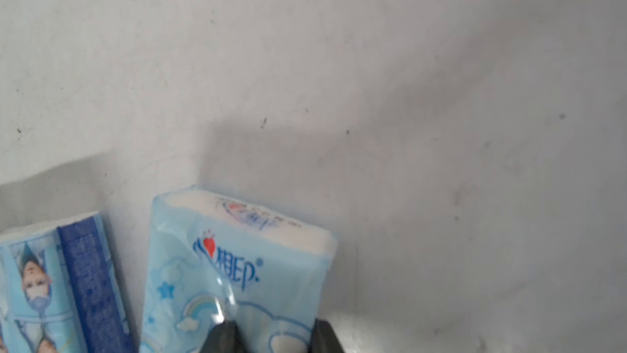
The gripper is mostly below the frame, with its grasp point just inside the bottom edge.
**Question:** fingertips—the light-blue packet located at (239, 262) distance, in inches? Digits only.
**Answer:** 1.1

